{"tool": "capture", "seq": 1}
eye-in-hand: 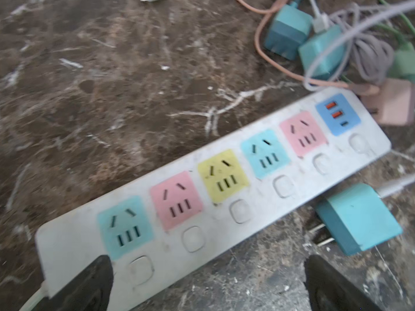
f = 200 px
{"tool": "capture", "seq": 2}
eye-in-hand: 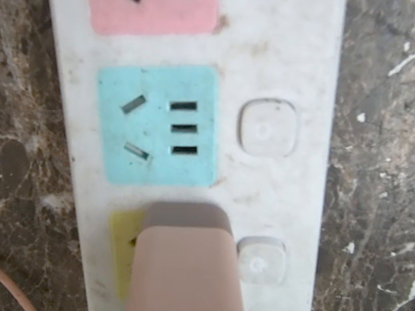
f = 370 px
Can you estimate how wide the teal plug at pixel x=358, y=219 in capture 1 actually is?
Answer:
~49 mm
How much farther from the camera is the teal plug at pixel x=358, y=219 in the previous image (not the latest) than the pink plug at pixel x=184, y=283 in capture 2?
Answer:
78 mm
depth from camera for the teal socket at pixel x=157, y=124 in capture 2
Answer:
~105 mm
